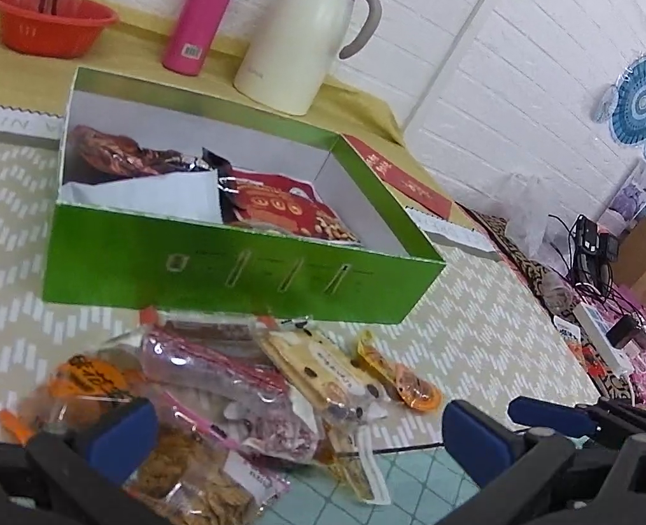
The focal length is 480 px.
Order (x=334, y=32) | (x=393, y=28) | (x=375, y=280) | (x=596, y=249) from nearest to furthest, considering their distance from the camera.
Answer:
1. (x=375, y=280)
2. (x=334, y=32)
3. (x=393, y=28)
4. (x=596, y=249)

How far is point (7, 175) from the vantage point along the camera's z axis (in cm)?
29.6

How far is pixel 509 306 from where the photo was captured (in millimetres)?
543

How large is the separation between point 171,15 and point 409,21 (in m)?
0.424

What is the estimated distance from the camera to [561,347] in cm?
52.9

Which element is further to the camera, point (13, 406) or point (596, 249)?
point (596, 249)

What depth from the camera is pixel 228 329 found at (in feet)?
0.927

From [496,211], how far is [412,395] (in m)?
0.990

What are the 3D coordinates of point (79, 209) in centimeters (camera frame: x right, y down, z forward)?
(-11.7, -2.7, 20.7)

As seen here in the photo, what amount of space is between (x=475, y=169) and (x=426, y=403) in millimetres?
877

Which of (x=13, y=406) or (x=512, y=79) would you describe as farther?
(x=512, y=79)

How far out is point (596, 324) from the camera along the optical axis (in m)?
0.876

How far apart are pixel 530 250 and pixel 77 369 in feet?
3.266

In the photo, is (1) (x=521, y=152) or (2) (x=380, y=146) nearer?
(2) (x=380, y=146)

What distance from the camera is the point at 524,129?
3.403ft

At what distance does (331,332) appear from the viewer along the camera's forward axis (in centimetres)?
33.9

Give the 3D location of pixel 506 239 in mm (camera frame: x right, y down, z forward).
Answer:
(421, -57, 1033)

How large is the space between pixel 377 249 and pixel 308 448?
9.24 inches

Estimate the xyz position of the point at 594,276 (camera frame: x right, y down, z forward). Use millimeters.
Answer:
(754, 29, 1167)

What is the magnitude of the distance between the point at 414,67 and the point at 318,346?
733 mm

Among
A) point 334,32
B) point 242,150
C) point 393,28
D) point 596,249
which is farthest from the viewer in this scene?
point 596,249

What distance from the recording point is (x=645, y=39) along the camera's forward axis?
3.105 ft

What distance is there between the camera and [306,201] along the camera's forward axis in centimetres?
44.6
